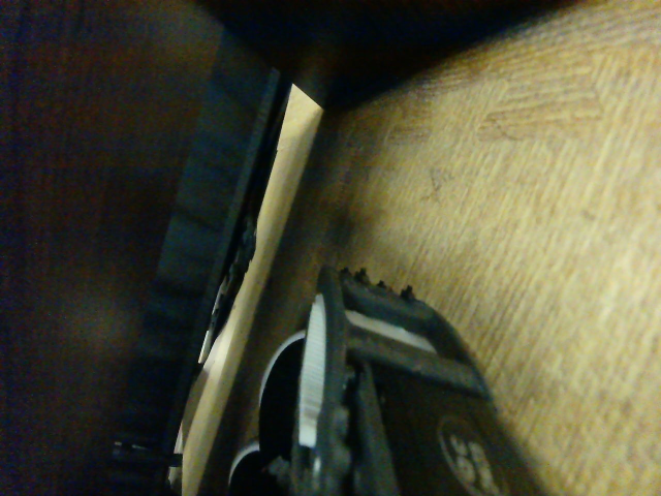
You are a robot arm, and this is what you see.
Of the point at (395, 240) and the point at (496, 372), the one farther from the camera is the point at (395, 240).
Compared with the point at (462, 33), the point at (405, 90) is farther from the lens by 1.1 inches.
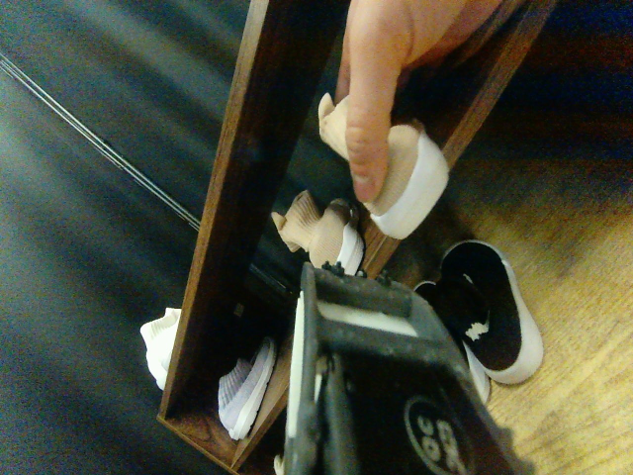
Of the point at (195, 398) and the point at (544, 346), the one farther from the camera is the point at (195, 398).
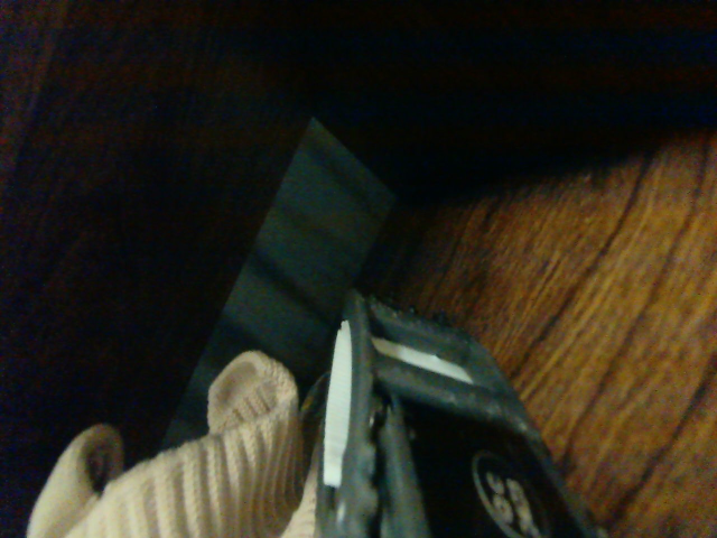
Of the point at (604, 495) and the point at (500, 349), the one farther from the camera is the point at (500, 349).
